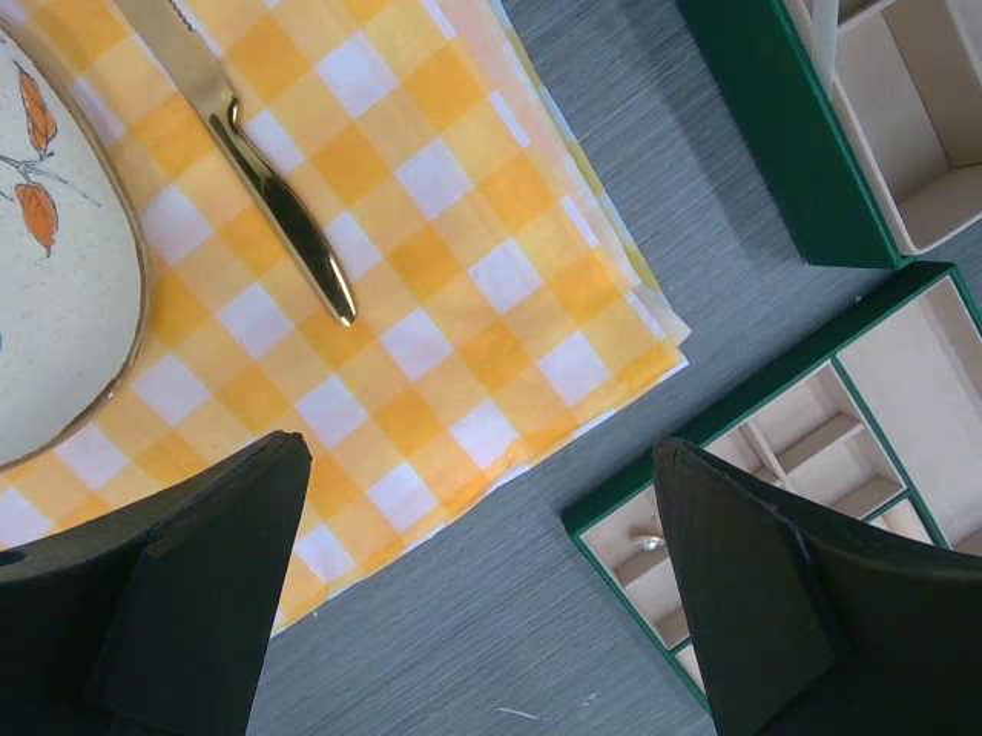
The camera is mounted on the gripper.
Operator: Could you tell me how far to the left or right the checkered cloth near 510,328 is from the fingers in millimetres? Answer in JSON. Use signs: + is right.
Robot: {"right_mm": 12}
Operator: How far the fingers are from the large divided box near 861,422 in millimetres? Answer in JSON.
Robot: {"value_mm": 225}
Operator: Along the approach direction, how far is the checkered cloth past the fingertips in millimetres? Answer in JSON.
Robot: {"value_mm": 107}
